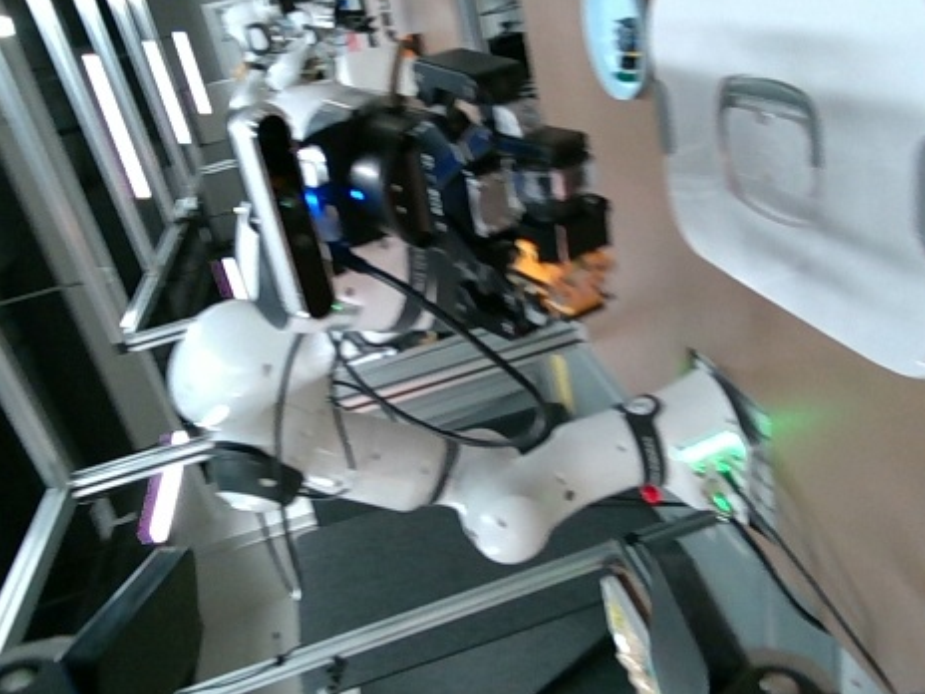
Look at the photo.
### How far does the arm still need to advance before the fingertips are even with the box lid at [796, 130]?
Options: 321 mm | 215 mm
321 mm

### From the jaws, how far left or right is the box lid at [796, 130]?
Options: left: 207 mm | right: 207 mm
right: 207 mm

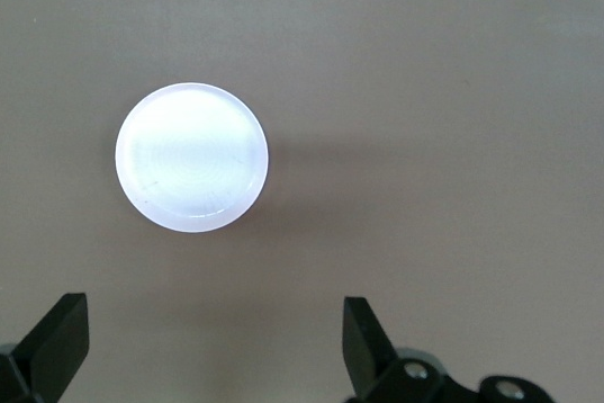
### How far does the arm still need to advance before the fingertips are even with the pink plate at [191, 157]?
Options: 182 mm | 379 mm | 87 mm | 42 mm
379 mm

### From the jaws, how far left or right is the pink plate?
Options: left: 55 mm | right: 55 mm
left: 55 mm

